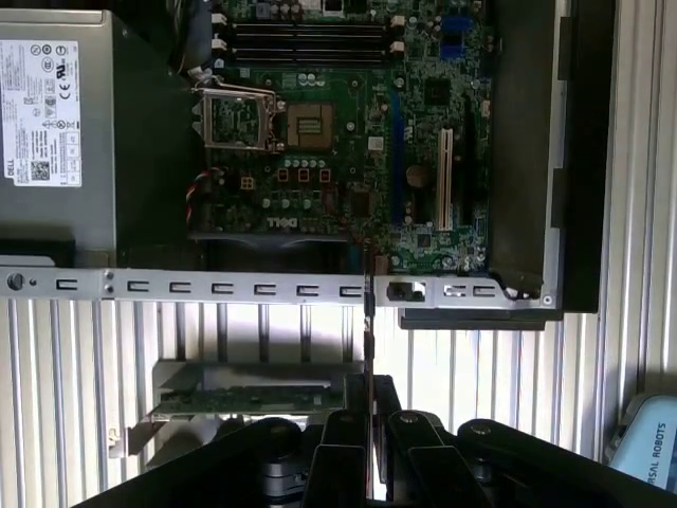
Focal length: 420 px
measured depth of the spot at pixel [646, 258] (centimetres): 38
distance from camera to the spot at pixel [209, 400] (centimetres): 34
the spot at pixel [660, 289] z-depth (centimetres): 39
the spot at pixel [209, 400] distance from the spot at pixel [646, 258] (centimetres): 41
